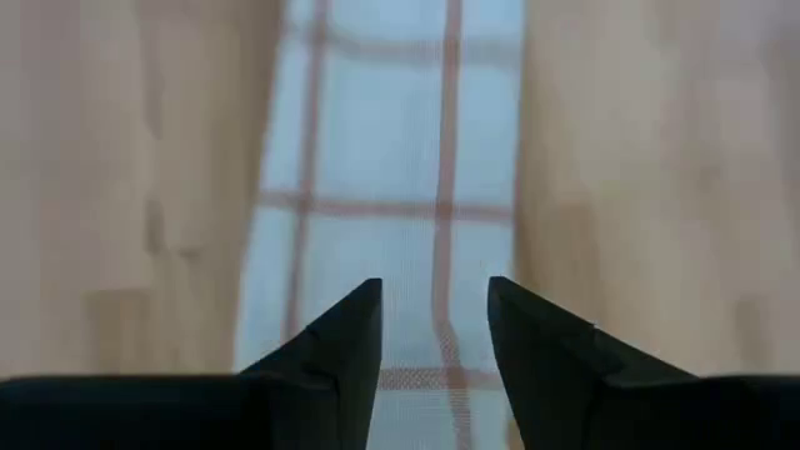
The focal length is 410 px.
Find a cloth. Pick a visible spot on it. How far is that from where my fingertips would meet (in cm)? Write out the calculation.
Where the fingertips would meet: at (440, 299), depth: about 11.0 cm
Cloth: at (390, 158), depth: about 17.5 cm
Forward = object depth - fingertip depth = 17.5 - 11.0 = 6.5 cm
Right of the fingertips: about -1.6 cm
Down from the fingertips: about -5.0 cm
Total distance = sqrt(forward^2 + right^2 + down^2) = sqrt(6.5^2 + (-1.6)^2 + (-5.0)^2) = 8.4 cm
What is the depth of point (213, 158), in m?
0.166
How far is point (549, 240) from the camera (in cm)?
18.5
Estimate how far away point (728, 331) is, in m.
0.196
